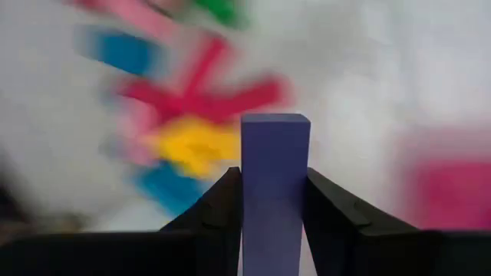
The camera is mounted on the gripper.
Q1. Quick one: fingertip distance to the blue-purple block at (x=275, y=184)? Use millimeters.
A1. ~17 millimeters.

